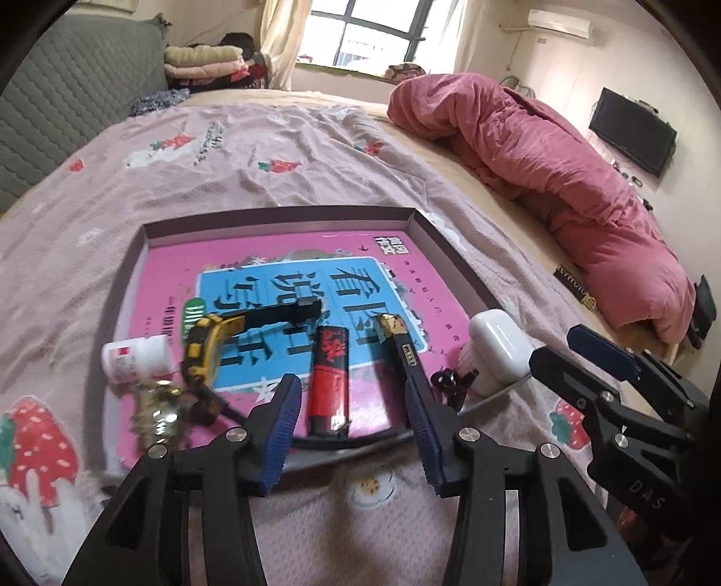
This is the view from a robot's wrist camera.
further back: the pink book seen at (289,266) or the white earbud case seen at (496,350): The pink book
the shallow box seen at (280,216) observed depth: 10.4 inches
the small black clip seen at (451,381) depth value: 6.9 inches
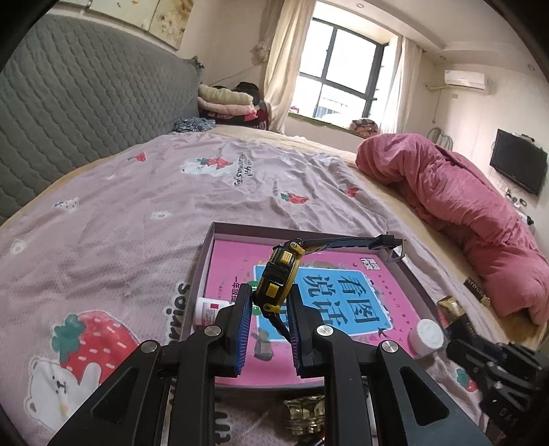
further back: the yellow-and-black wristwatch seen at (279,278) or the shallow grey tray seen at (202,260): The shallow grey tray
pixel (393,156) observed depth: 30.3 inches
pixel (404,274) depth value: 11.4 inches
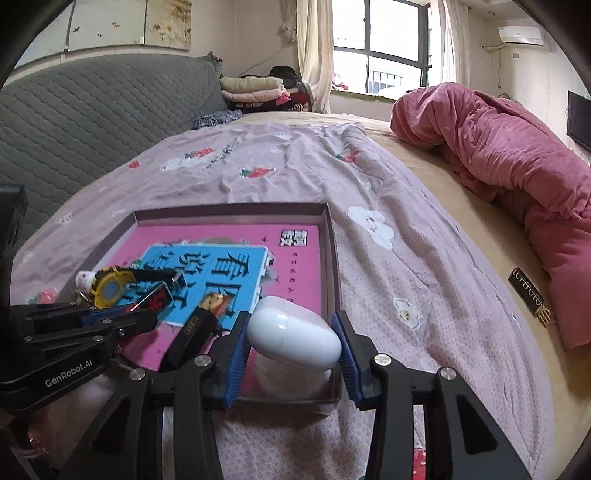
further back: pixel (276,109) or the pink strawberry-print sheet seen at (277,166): Pixel (276,109)
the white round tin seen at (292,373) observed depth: 5.0 inches
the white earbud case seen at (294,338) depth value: 3.6 inches
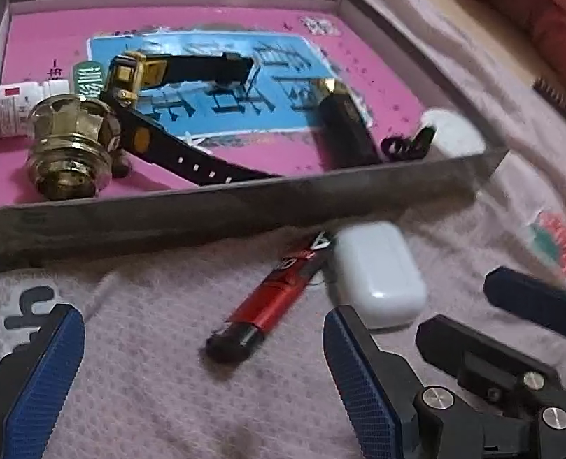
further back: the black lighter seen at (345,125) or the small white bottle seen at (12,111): The black lighter
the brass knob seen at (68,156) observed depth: 6.0 inches
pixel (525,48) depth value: 23.9 inches
